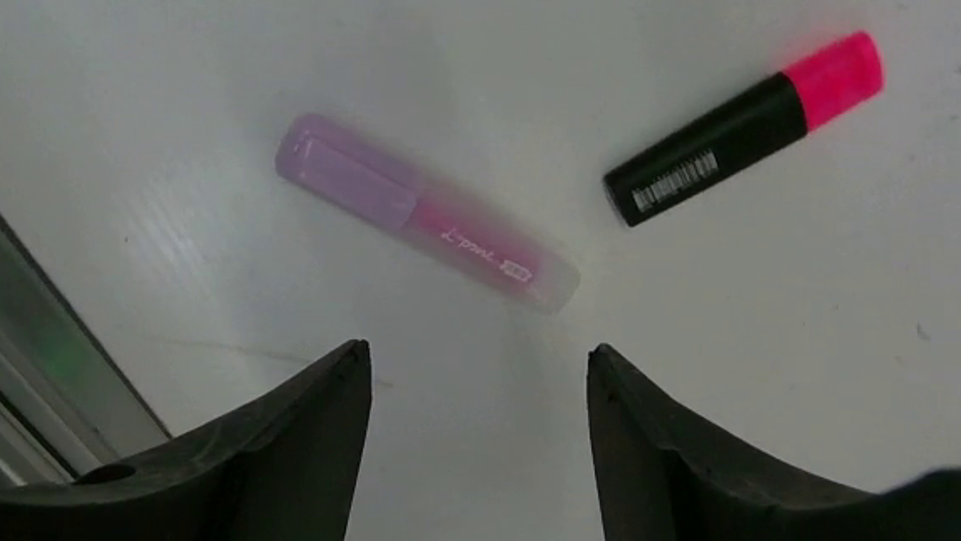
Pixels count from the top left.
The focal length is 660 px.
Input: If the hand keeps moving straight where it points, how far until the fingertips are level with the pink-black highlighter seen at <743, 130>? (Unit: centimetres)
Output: 10.9 centimetres from the fingertips.
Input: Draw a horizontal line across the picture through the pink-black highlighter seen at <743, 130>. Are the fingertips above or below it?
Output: In the picture, the fingertips are below the pink-black highlighter seen at <743, 130>.
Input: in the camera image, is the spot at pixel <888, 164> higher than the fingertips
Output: Yes.
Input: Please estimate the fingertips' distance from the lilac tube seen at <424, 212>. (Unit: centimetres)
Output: I estimate 9.5 centimetres.
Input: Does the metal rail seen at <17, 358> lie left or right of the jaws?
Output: Left, as far as I can tell.
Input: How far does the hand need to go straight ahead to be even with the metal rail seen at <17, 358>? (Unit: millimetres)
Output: The metal rail seen at <17, 358> is 43 millimetres ahead.
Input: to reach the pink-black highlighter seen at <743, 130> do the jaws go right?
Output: yes
